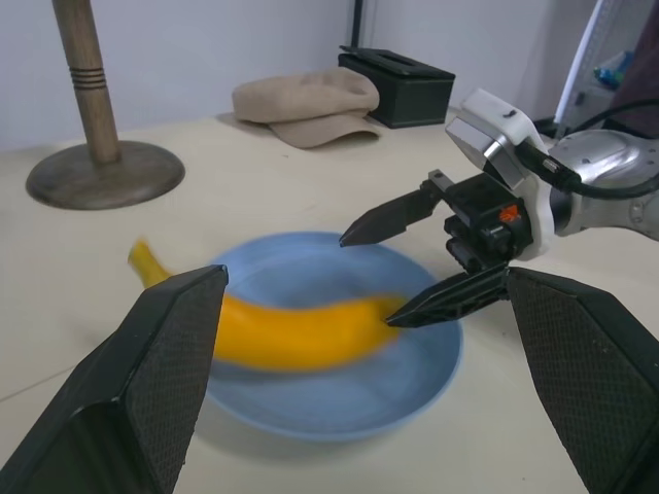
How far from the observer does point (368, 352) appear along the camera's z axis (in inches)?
10.12

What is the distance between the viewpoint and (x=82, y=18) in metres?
0.365

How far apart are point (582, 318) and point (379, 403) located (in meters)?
0.180

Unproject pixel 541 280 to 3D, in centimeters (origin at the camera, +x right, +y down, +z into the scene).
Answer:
(4.5, 0.7, 8.7)

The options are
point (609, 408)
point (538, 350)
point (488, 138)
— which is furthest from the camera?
point (488, 138)

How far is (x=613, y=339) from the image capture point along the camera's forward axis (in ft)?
0.212

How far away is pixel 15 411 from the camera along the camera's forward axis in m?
0.221

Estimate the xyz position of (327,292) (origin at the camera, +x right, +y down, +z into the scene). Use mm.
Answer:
(-3, 34, 311)

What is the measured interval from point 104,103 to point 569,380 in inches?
18.53

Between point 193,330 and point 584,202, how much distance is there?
25.6 centimetres

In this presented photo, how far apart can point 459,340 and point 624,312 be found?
0.632ft

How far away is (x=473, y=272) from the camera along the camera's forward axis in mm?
249

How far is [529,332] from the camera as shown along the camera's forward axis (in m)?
0.090

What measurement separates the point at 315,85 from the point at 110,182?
1.011 ft

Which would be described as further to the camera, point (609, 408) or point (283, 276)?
point (283, 276)

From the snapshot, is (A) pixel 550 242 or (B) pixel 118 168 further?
(B) pixel 118 168

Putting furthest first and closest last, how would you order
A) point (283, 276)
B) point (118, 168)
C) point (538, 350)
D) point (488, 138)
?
1. point (118, 168)
2. point (283, 276)
3. point (488, 138)
4. point (538, 350)

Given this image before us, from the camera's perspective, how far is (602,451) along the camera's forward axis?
0.214 ft

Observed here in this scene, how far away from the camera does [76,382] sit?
0.058 metres

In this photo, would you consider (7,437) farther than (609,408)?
Yes

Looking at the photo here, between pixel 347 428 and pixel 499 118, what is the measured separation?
0.179 m

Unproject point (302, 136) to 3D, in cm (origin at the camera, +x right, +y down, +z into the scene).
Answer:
(-4.1, -15.6, 56.2)

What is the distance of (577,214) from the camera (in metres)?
0.257
